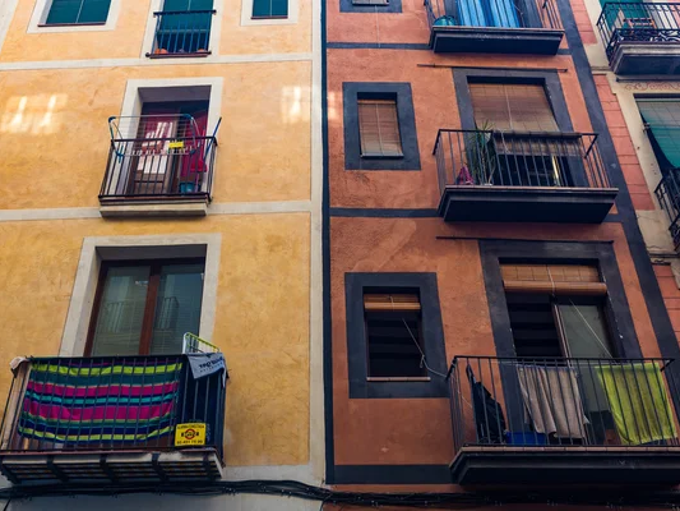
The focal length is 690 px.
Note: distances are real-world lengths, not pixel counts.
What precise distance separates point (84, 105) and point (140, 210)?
9.01ft

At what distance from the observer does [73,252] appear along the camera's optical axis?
1038 centimetres

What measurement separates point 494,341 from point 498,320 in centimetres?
35

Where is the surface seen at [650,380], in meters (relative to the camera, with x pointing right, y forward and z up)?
(4.06, 9.09, -1.63)

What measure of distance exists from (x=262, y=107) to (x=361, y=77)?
1.91 m

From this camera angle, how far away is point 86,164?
11.3 m

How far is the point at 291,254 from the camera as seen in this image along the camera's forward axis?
10.3 m

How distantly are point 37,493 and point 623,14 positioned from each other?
43.1 feet

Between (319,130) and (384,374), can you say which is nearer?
(384,374)

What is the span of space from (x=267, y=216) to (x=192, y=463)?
409 cm

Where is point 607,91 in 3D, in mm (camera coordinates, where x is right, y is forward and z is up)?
(4847, 12533, 2967)

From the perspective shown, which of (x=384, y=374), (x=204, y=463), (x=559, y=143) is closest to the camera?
(x=204, y=463)

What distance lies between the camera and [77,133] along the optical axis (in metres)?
11.6

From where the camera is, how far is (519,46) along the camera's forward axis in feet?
42.0

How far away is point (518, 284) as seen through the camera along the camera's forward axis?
1031 cm

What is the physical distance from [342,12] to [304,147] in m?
3.53

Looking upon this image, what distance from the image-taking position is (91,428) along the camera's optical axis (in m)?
8.29

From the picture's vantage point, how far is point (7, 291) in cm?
1002

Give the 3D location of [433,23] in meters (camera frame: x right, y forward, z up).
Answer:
(1.78, 13.17, 4.42)

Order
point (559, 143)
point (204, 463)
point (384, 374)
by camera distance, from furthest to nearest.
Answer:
point (559, 143)
point (384, 374)
point (204, 463)

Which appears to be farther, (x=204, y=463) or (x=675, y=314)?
(x=675, y=314)

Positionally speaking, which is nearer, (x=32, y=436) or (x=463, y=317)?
(x=32, y=436)

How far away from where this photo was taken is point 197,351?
30.1ft
